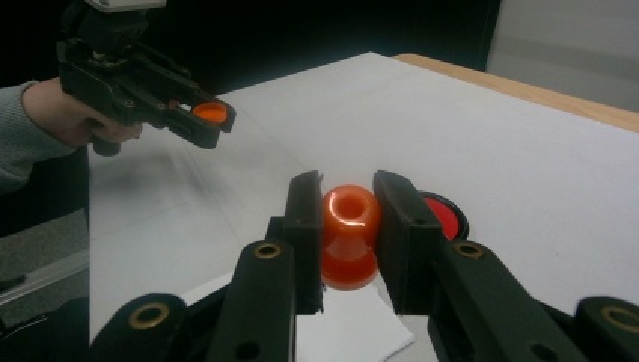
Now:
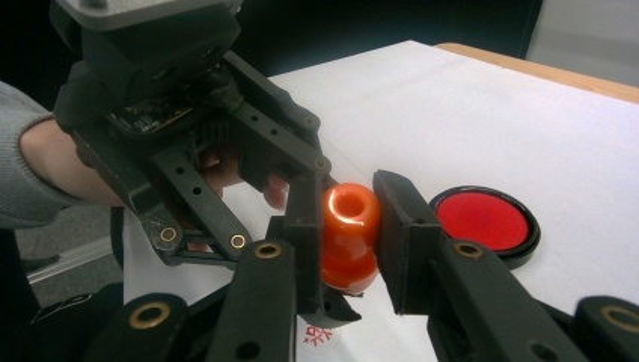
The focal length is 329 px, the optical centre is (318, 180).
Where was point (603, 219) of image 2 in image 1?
[525, 215]
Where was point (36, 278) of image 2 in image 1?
[1, 300]
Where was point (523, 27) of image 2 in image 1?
[482, 36]
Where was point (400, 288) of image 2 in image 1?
on the gripper
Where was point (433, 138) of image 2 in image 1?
[385, 146]
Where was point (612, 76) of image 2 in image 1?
[563, 80]
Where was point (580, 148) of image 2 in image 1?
[513, 152]
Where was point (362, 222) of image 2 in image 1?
moved
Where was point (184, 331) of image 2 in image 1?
on the gripper
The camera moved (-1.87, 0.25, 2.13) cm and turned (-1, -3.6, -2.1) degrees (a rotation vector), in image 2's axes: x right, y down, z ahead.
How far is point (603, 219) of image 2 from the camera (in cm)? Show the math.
Same point in image 1: (525, 215)
Lens distortion: small
With the camera's turn undone = (525, 215) rotated by (1, 3.6, 2.1) degrees = (553, 219)
Parallax in x = 553 - 603 = -50 px
Pixels from centre = 553 - 318 = 235 px
Depth = (focal length * move right - pixels from centre * move ahead) / parallax = (329 * (-1.87) - 235 * 2.13) / (-50) = (-615.23 - 500.55) / (-50) = -1115.78 / (-50) = 22.3 cm
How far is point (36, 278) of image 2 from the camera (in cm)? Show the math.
Same point in image 1: (1, 300)
Lens distortion: small
With the camera's turn undone = (1, 300) rotated by (1, 3.6, 2.1) degrees = (37, 277)
Parallax in x = 37 - 36 = 1 px, too small to triangulate
Estimated depth ≈ 112.8 cm
